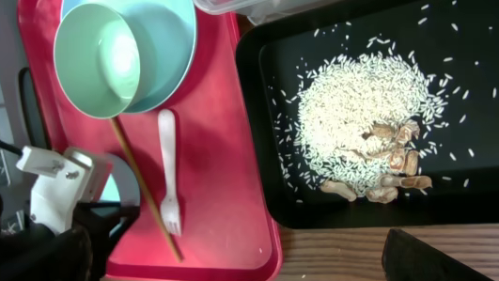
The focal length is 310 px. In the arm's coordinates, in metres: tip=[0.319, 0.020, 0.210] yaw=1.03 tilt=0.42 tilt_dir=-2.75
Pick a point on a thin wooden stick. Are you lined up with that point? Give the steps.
Thin wooden stick: pixel (163, 228)
Going straight down, the gripper lands at: (313, 129)
Error right in the picture ≈ -0.182 m
Error up in the picture ≈ -0.141 m
Picture right, in the arm's axes = (cos(yaw), sin(yaw)) = (cos(1.03), sin(1.03)) = (0.515, 0.857)
Picture up, in the arm's axes = (-sin(yaw), cos(yaw)) = (-0.857, 0.515)
Move = error right × picture right + error up × picture up = -0.182 × (0.515, 0.857) + (-0.141) × (-0.857, 0.515) = (0.027, -0.229) m
Goal = tip + move = (0.319, 0.020) + (0.027, -0.229) = (0.346, -0.209) m
Length of the move = √(0.027² + (-0.229)²) = 0.231 m
Lined up (within 0.02 m)? 0.231 ≥ 0.02, so no
